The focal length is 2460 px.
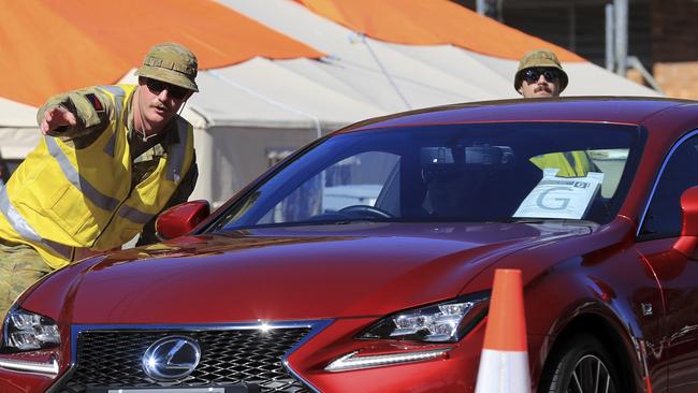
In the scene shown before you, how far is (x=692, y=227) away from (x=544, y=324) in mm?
1398

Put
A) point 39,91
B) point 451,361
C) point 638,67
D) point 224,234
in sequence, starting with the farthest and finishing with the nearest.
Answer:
point 638,67 → point 39,91 → point 224,234 → point 451,361

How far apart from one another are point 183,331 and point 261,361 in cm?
27

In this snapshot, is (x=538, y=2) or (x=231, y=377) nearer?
(x=231, y=377)

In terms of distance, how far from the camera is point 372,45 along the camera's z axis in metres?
25.1

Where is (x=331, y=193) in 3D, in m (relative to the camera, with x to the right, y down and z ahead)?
(-0.08, -0.01, 11.09)

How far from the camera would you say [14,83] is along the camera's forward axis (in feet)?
55.6

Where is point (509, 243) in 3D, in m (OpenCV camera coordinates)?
(0.46, 0.13, 7.08)

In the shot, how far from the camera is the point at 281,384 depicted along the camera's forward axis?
249 inches

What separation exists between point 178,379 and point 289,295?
0.37m

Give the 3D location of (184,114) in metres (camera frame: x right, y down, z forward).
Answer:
(-1.14, -0.57, 17.04)

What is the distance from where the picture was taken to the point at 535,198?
8017mm

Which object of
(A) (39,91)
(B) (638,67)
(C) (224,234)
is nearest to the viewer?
(C) (224,234)

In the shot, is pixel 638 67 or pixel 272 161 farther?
pixel 638 67

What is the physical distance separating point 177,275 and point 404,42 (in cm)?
1910

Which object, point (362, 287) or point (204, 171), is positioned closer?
point (362, 287)

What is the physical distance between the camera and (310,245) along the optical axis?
24.1 ft

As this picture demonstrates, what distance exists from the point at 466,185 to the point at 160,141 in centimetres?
192

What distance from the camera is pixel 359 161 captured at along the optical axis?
10441 millimetres

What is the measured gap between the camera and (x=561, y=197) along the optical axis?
7982 millimetres

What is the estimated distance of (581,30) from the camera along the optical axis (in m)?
39.2

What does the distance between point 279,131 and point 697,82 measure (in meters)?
19.5

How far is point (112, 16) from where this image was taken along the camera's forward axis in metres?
19.3
